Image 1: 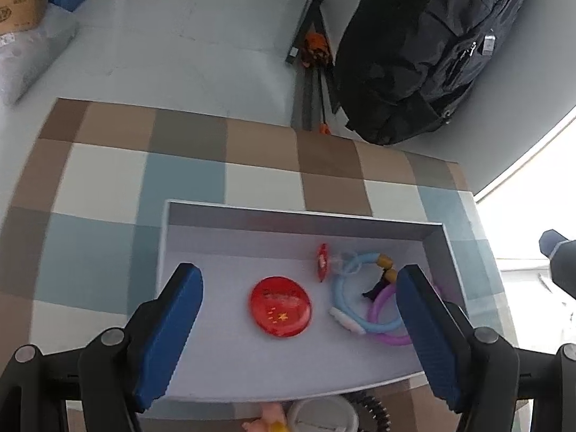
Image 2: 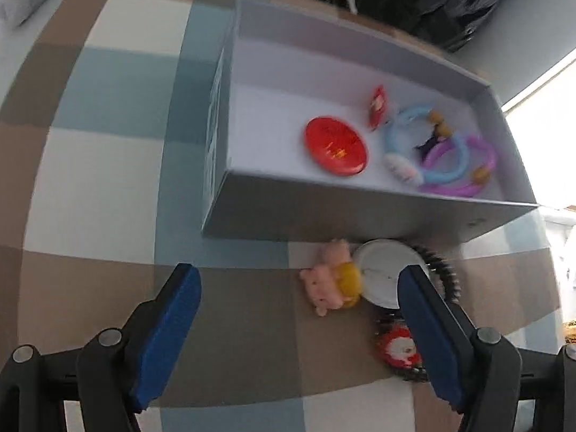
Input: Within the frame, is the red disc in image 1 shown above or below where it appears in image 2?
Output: below
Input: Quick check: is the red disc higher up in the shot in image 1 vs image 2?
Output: no
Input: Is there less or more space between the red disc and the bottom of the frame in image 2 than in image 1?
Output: more
